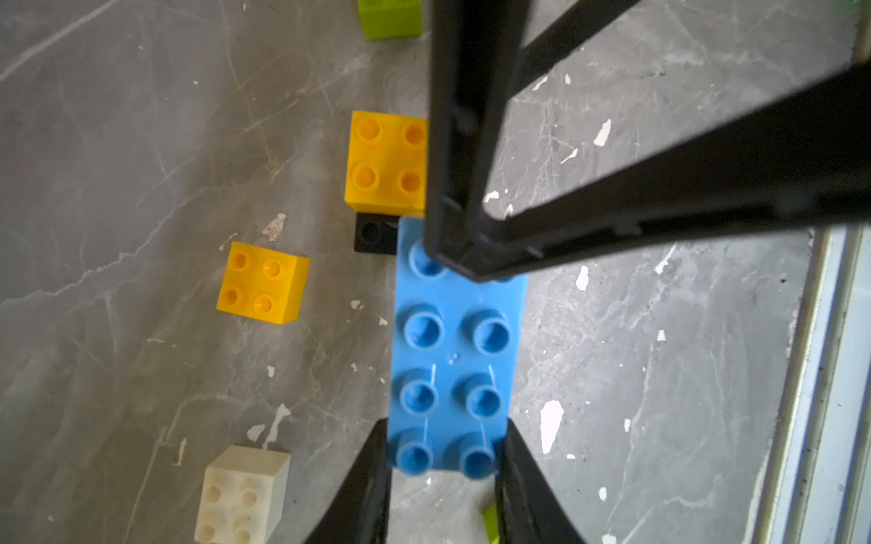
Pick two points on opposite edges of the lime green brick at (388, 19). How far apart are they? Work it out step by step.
Actual size ~ 3.1 cm
Edges: (361, 19), (421, 19)
Size in pixels = 421 - 361 = 60 px
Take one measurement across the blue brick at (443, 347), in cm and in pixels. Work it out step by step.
Actual size ~ 3.1 cm
Edges: (393, 345), (517, 351)
Size in pixels = sqrt((517 - 393)**2 + (351 - 345)**2) = 124 px
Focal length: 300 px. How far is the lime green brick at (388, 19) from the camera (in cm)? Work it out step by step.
Distance = focal length * actual size / size in pixels = 300 * 3.1 / 60 = 15.5 cm
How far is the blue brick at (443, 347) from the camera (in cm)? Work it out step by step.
Distance = focal length * actual size / size in pixels = 300 * 3.1 / 124 = 7.5 cm
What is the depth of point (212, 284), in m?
0.16
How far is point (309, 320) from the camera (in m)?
0.16
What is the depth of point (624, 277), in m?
0.17
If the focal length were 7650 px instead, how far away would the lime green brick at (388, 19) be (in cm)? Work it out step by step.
Distance = focal length * actual size / size in pixels = 7650 * 3.1 / 60 = 395.2 cm
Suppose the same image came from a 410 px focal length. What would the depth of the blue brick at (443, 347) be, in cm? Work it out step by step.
Distance = focal length * actual size / size in pixels = 410 * 3.1 / 124 = 10.2 cm
